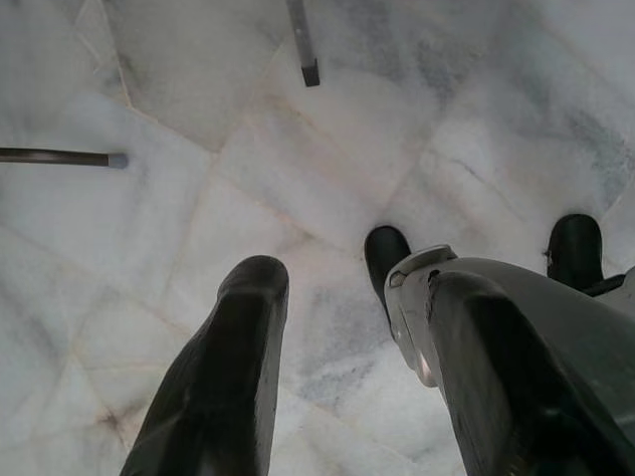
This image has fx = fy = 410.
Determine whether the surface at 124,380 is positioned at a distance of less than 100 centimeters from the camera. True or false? True.
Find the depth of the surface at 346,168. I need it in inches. It's about 25.0 inches away.
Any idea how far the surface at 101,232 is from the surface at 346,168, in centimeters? Straight line: 42.4 centimeters.
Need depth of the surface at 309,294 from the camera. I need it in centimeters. Roughly 65.7 centimeters.
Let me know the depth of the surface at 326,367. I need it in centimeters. About 66.3 centimeters from the camera.
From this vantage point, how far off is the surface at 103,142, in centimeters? About 67.7 centimeters from the camera.
